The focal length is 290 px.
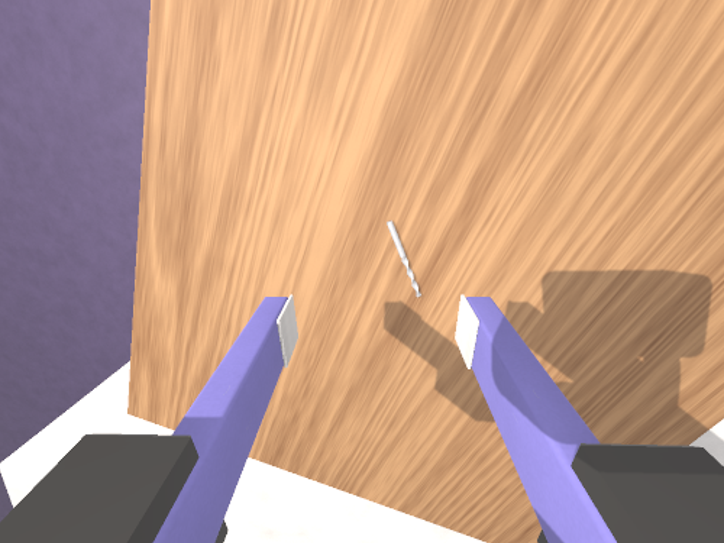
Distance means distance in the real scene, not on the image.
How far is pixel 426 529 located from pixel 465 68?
0.36m

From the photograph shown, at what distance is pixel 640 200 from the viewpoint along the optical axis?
146 mm

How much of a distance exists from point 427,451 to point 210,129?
0.876 ft

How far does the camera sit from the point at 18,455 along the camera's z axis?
34.63 inches

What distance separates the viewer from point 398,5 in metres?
0.13

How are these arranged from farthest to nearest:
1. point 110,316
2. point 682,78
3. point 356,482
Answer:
point 110,316
point 356,482
point 682,78

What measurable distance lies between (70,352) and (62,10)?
4.748 ft

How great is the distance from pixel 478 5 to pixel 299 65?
83mm

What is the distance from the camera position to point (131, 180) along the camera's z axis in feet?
3.52

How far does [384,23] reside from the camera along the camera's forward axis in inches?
5.10

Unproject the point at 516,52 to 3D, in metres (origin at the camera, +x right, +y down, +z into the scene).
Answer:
(0.069, -0.097, 0.129)

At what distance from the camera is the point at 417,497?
0.827 feet

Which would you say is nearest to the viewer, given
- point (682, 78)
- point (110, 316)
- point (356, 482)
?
point (682, 78)

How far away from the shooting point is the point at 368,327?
0.627 feet

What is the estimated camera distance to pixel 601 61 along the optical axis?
12.7 cm

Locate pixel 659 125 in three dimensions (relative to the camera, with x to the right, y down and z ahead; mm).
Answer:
(137, -67, 133)

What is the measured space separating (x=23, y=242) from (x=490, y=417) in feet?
6.09

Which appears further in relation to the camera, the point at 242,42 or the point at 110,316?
the point at 110,316

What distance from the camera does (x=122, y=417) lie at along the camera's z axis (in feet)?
3.48

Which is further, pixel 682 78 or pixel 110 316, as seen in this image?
pixel 110 316

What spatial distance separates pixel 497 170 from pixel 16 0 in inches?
61.80

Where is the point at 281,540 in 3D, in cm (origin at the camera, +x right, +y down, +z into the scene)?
(-8.5, 28.5, 30.2)

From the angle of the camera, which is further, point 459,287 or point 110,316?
point 110,316
